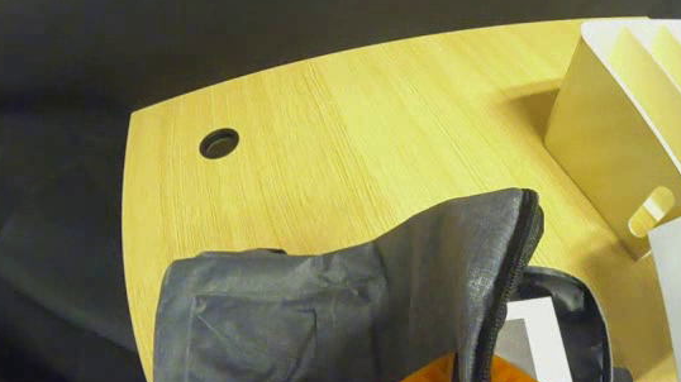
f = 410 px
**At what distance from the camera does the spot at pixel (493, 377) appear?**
110 millimeters.

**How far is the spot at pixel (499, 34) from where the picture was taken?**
631 millimeters.

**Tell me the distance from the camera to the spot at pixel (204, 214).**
467 millimeters.

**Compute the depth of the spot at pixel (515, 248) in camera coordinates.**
132 millimeters.

